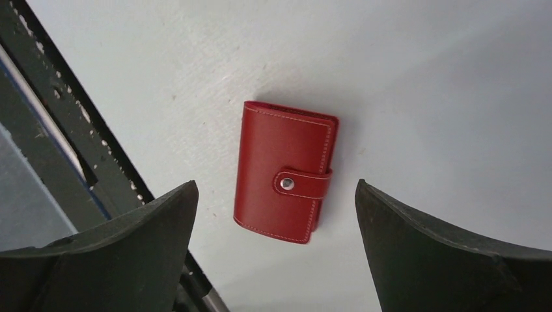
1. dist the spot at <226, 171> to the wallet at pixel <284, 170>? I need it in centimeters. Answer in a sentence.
It's about 7.2 centimeters.
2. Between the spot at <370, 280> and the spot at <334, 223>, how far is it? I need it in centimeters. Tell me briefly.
Estimated: 6.3 centimeters.
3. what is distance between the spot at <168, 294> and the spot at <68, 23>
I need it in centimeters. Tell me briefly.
Just about 28.2 centimeters.
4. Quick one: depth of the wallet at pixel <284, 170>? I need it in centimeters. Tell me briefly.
Roughly 20.9 centimeters from the viewpoint.
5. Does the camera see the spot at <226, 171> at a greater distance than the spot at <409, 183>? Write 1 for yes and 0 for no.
1
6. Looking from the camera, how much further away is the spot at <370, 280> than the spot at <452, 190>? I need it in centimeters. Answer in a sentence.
The spot at <370, 280> is farther by 4.3 centimeters.
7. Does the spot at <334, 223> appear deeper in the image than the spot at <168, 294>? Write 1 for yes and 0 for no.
1
